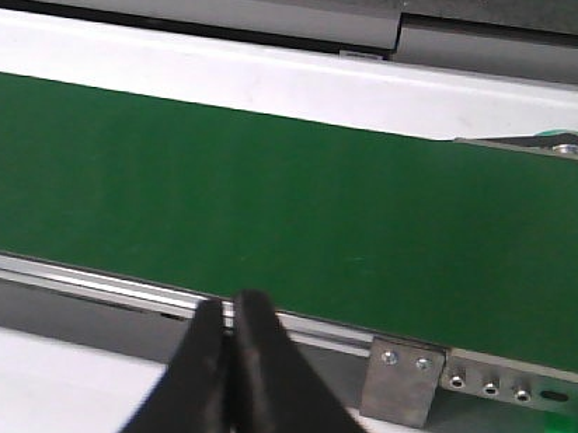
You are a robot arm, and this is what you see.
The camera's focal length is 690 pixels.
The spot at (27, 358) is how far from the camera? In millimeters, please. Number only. 389
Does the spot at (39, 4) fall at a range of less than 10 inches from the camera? Nope.
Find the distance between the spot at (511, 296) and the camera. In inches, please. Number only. 13.9
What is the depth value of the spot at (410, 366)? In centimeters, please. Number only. 34.1
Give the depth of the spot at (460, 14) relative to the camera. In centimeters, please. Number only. 54.6
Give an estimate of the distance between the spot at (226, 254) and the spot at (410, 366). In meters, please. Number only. 0.104
